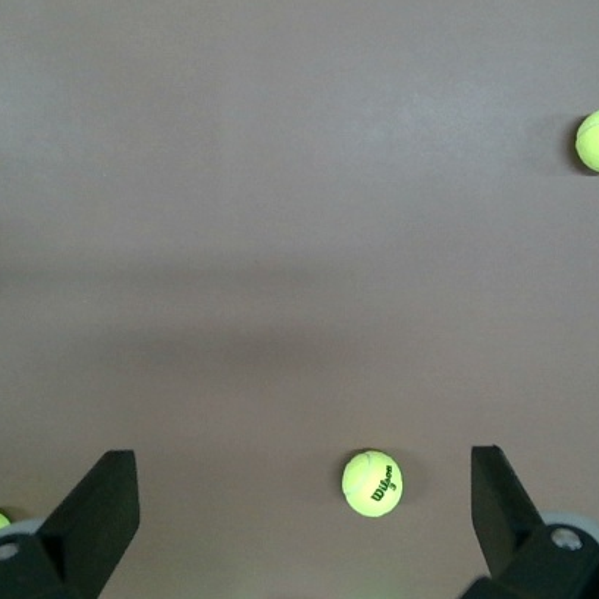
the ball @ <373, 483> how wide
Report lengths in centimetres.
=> 6.8 cm wide.
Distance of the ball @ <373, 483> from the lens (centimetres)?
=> Depth: 61.5 cm.
